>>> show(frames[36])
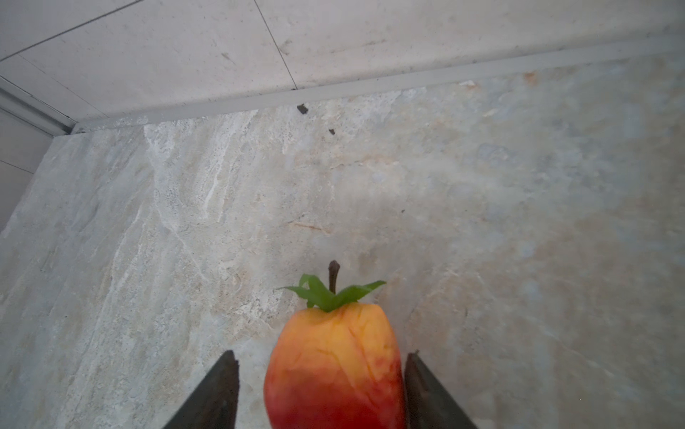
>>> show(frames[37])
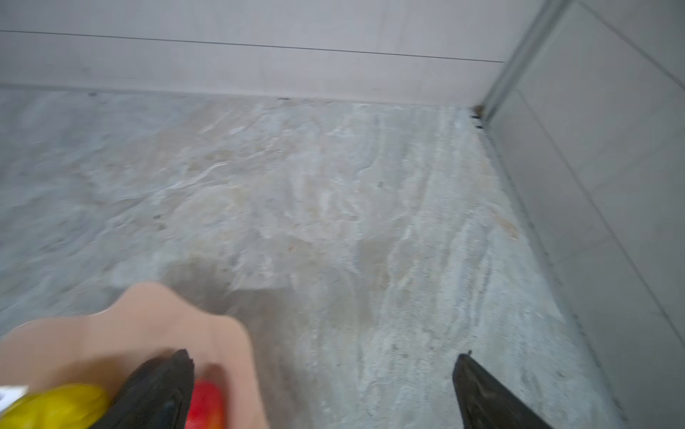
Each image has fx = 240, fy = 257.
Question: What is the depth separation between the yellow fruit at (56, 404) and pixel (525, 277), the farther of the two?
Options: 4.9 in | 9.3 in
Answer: 4.9 in

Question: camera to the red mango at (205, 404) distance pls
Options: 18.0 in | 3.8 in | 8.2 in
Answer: 8.2 in

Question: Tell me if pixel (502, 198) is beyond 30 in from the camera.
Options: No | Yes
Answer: No

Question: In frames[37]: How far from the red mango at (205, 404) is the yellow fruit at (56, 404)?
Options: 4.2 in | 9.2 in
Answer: 4.2 in

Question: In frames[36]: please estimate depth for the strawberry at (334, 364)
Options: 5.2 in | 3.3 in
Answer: 3.3 in

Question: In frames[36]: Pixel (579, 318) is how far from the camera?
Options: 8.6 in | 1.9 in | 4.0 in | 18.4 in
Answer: 4.0 in

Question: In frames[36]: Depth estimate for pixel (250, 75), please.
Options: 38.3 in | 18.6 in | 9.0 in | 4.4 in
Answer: 9.0 in

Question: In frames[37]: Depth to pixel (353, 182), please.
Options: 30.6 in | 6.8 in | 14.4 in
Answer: 14.4 in

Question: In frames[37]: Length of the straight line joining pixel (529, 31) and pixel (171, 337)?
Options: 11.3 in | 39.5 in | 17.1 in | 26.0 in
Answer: 26.0 in

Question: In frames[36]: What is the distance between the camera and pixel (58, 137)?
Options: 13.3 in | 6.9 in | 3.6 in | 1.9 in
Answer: 13.3 in

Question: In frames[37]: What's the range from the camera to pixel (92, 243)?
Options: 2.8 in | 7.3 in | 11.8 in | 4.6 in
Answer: 11.8 in

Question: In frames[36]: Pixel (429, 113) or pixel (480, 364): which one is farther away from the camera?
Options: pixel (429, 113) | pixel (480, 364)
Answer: pixel (429, 113)

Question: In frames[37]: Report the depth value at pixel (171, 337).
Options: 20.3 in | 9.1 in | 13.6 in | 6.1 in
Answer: 9.1 in

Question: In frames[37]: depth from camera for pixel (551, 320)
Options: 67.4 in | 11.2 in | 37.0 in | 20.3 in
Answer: 11.2 in

